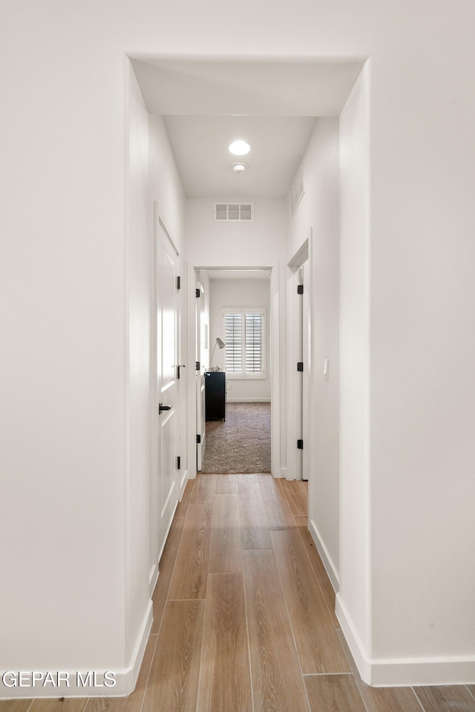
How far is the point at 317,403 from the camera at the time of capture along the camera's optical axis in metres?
2.53

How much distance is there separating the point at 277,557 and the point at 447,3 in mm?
2664

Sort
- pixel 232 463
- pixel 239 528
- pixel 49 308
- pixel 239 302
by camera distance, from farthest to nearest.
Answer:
pixel 239 302
pixel 232 463
pixel 239 528
pixel 49 308

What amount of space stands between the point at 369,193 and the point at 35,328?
4.25 ft

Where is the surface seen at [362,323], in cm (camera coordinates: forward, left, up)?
(152, -47, 12)

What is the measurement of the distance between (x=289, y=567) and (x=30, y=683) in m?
1.32

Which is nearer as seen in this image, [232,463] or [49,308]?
[49,308]

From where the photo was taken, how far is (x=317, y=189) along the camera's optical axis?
98.9 inches

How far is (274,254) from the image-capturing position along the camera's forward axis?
3736mm

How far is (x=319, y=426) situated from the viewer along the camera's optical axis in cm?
248

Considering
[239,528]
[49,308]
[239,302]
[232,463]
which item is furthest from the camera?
[239,302]

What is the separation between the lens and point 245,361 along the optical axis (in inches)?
348

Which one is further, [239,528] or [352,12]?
[239,528]

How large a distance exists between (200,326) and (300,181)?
1664 mm

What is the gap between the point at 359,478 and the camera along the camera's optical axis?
156 cm

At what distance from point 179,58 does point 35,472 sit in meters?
1.56

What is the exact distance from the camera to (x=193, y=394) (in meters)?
3.68

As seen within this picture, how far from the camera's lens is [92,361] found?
143cm

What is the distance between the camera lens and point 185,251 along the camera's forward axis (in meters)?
3.66

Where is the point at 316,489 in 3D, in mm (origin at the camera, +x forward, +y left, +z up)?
(2566, -505, -851)

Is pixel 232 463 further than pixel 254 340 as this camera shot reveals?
No

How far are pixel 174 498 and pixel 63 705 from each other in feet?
5.10

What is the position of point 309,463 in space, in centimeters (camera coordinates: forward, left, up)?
(272, -49, -73)
